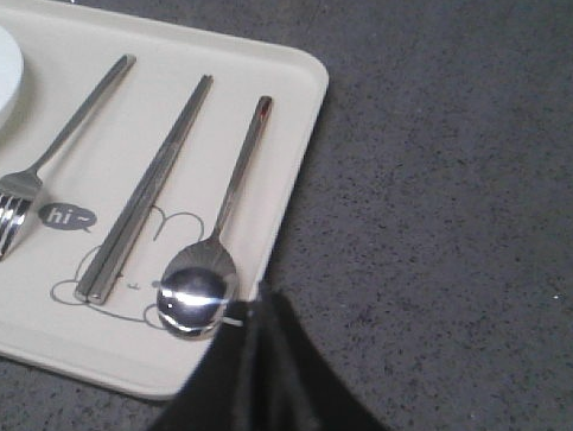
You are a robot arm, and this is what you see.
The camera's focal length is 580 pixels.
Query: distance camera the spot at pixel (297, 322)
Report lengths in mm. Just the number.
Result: 103
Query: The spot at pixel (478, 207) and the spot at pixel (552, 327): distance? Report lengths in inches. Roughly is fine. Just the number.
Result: 3
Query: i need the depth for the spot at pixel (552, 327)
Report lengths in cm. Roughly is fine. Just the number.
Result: 29
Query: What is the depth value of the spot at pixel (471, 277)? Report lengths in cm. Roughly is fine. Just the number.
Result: 30
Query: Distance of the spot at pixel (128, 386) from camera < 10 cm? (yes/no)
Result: no
